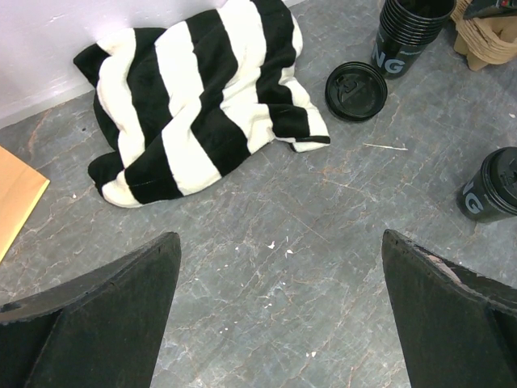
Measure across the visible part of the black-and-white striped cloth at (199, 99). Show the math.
True size: about 29.0 cm
Endpoints: (100, 127), (293, 73)
Size in the image = sqrt((293 - 100)^2 + (127 - 73)^2) = 200 px
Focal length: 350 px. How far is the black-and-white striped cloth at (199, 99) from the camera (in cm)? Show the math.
Distance from the camera = focal length * true size / size in the image = 350 * 29.0 / 200 = 50.8 cm
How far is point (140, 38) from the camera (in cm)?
50.8
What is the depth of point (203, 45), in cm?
49.1
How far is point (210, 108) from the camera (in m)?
0.471
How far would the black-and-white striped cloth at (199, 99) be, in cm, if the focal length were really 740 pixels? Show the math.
Distance from the camera = focal length * true size / size in the image = 740 * 29.0 / 200 = 107.3 cm
